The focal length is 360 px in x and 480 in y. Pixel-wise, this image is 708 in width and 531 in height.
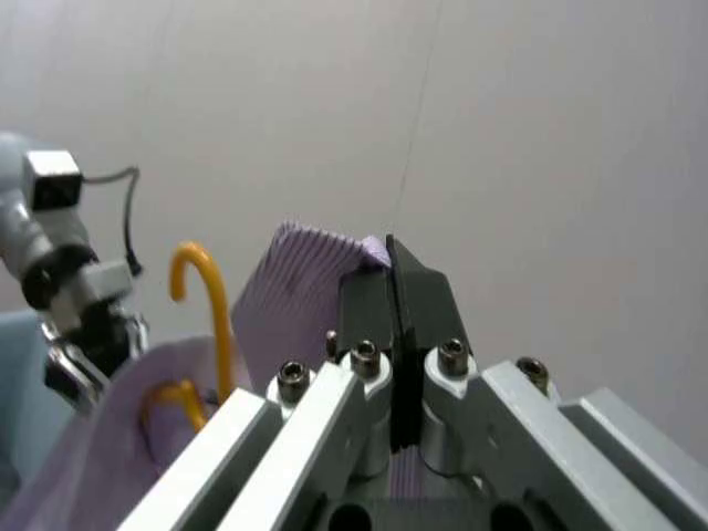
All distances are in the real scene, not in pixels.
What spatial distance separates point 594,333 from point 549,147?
217 millimetres

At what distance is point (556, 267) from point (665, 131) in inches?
7.43

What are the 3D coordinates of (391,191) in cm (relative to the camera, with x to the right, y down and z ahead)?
(7.6, -10.8, 67.9)

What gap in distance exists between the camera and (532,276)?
541mm

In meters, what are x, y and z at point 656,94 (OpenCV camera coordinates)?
(0.420, -0.179, 0.487)

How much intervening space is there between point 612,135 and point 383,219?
36.4 cm

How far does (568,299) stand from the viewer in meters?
0.51

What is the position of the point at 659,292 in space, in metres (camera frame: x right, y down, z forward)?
(0.404, 0.024, 0.464)

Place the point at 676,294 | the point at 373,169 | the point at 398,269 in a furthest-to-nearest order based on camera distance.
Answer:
1. the point at 373,169
2. the point at 676,294
3. the point at 398,269

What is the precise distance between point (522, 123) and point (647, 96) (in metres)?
0.16

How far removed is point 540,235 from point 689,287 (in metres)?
0.18

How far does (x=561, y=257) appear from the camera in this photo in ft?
1.72

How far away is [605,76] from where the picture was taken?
51.9cm

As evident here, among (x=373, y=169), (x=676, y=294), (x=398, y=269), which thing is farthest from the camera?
(x=373, y=169)

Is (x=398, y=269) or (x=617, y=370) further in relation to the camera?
(x=617, y=370)

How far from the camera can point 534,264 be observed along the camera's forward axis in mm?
541

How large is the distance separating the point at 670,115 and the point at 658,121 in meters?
0.01

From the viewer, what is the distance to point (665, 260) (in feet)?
1.53

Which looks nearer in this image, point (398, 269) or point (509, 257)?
point (398, 269)

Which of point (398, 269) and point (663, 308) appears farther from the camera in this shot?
point (663, 308)

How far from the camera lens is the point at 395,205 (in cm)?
67.1

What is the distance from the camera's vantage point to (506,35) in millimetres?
595

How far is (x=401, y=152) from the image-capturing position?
0.67 meters
